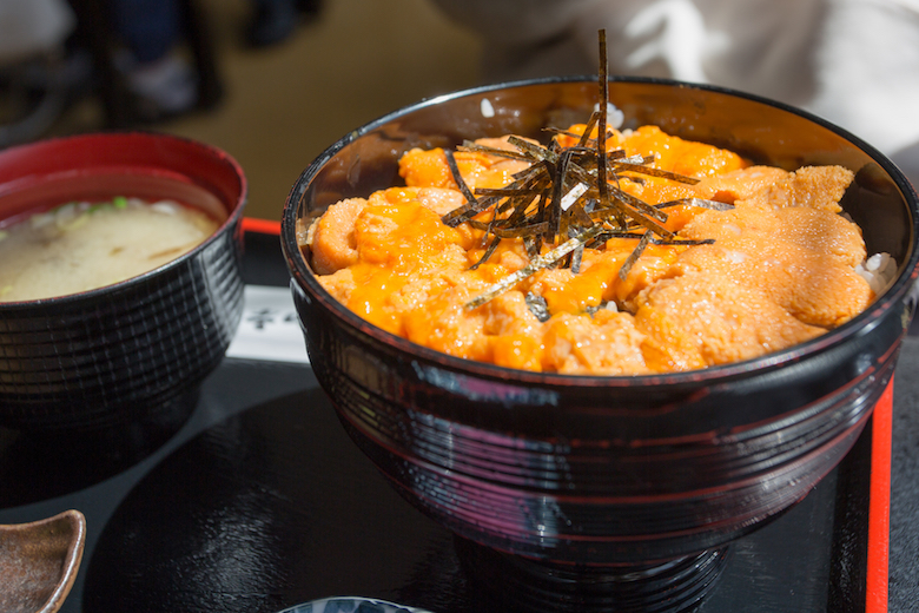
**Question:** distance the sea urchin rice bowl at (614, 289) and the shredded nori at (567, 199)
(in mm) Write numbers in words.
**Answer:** Twenty-nine millimetres.

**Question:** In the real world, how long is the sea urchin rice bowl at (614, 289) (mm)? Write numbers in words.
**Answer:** One hundred forty millimetres.

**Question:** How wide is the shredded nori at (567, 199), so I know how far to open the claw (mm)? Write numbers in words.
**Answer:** Sixty-five millimetres.

